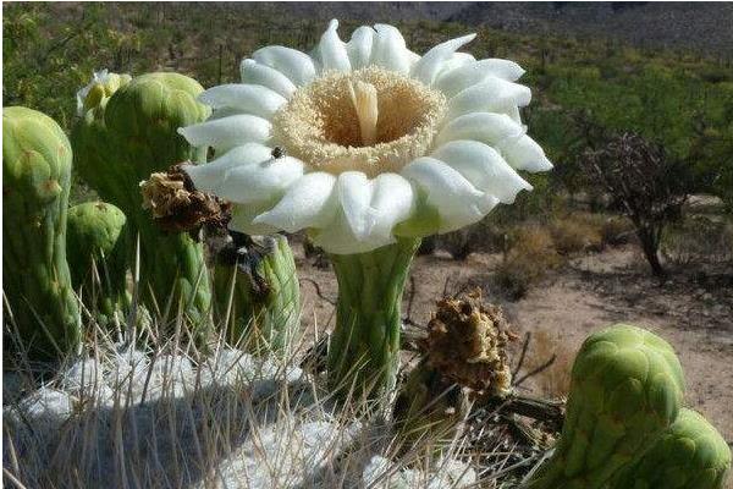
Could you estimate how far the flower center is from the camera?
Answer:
0.321 m
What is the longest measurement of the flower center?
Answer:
0.040 m
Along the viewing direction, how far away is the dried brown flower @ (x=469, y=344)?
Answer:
0.302 m
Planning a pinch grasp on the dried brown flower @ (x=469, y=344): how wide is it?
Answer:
0.020 m
